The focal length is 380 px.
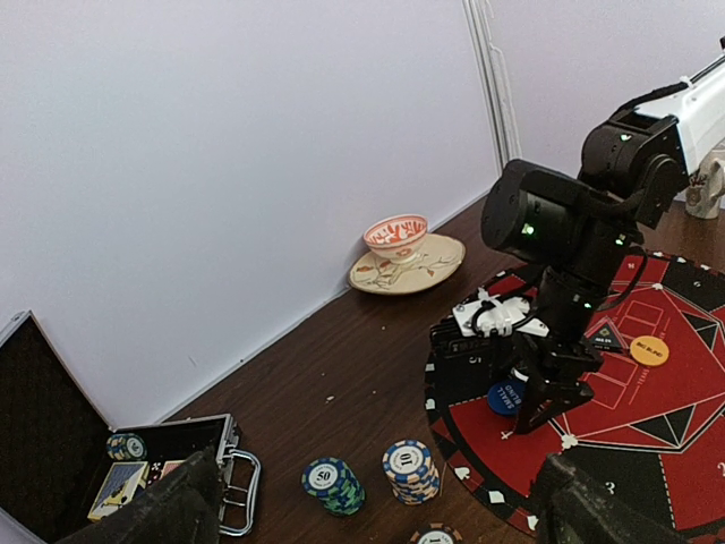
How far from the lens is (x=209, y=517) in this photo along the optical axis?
0.293ft

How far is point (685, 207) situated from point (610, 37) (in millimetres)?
392

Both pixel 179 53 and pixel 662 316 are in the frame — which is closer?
pixel 662 316

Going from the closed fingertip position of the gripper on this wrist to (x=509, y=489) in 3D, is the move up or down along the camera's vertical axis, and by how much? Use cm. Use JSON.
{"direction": "down", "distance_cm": 12.6}

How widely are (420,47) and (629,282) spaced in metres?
0.62

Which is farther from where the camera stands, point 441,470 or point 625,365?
point 625,365

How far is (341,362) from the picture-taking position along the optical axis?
1.643 ft

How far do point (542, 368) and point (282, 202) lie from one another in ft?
1.48

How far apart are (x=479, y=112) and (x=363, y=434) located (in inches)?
31.92

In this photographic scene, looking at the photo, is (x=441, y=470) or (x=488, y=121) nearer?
(x=441, y=470)

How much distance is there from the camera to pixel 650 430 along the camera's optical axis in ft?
0.91

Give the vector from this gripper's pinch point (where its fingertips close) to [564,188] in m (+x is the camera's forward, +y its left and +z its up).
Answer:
(0.147, -0.134, 0.119)

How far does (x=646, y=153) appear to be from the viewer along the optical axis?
0.21 m

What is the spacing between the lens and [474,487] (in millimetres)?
296

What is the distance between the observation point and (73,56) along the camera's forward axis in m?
0.32

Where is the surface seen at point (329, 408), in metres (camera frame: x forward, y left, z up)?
(0.433, 0.052, -0.148)

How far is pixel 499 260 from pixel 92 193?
61.6 centimetres

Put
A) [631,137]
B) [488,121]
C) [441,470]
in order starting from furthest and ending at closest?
[488,121], [441,470], [631,137]

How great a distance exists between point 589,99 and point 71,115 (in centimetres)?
96.9

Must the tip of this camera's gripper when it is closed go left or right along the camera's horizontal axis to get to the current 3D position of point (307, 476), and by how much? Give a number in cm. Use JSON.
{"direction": "left", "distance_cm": 5.8}

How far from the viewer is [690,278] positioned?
0.42 m

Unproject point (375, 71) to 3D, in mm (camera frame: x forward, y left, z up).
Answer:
(641, -5, 396)

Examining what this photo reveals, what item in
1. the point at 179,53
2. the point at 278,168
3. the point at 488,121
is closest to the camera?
the point at 179,53

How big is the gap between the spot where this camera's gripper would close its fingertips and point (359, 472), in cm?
28.6

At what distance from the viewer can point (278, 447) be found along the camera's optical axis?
398 mm

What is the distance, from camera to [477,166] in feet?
2.93

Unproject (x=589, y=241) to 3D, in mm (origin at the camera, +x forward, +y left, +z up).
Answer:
(256, -164, 31)
